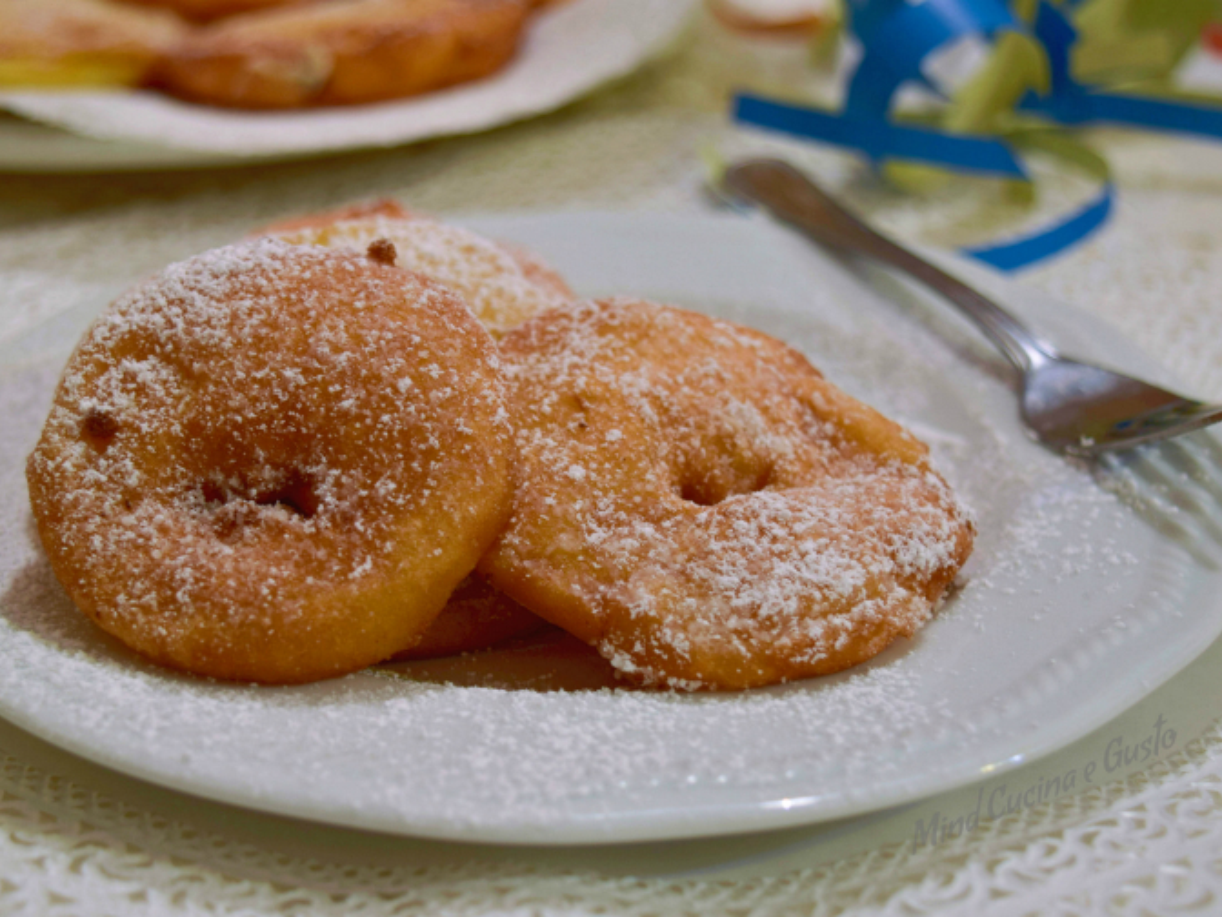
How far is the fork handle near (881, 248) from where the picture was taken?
27.0 cm.

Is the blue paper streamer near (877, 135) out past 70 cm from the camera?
No.

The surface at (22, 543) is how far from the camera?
20.0 cm.

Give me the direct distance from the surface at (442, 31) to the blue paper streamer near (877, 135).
9.3 cm.

